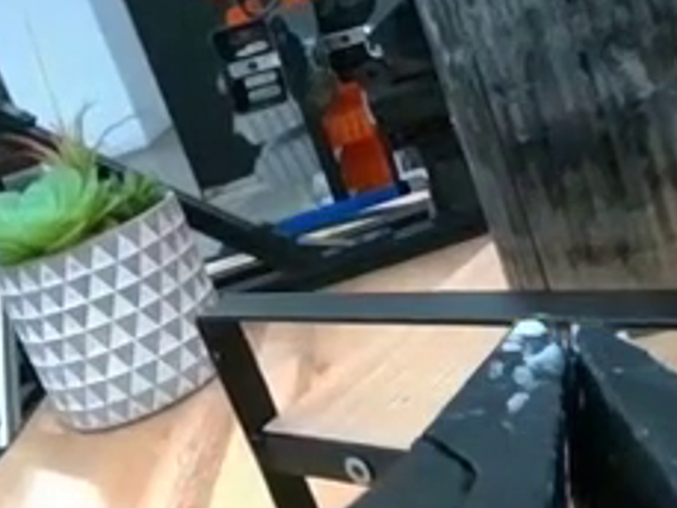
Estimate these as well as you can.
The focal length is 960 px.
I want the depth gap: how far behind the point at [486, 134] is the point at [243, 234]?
about 578 mm

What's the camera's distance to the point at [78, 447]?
about 675 mm

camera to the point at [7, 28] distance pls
about 5457 mm

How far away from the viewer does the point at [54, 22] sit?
about 5395 mm

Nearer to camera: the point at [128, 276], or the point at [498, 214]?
the point at [498, 214]

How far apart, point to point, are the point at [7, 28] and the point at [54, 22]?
about 277 mm

